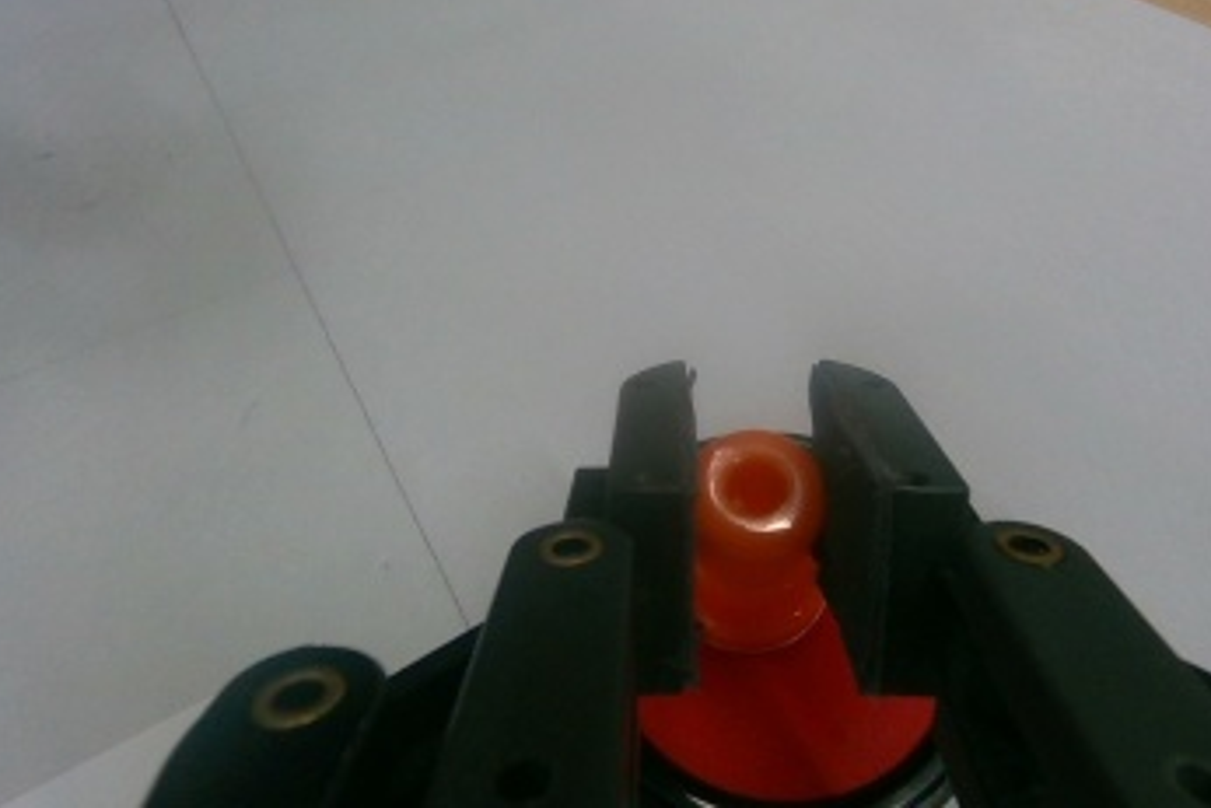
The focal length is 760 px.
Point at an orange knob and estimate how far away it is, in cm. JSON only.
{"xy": [761, 494], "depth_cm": 9.3}
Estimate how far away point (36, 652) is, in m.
0.13
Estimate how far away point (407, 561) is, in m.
0.14
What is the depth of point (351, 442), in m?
0.16
